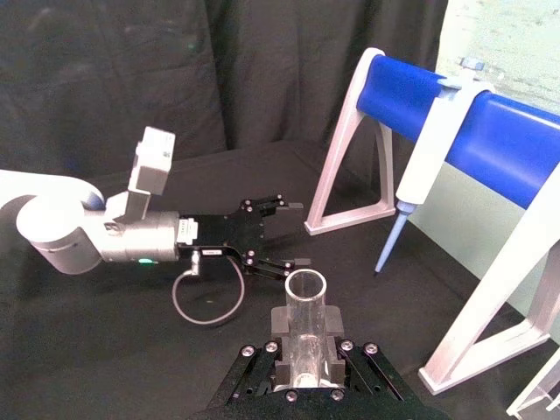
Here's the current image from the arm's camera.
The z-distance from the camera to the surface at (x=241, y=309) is 0.443 meters.
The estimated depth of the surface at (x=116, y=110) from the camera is 0.670 meters.
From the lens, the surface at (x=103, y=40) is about 0.598 meters away.
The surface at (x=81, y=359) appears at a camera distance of 0.389 meters.
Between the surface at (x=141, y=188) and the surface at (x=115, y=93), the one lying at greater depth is the surface at (x=115, y=93).
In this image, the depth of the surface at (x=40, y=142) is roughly 0.662 meters.
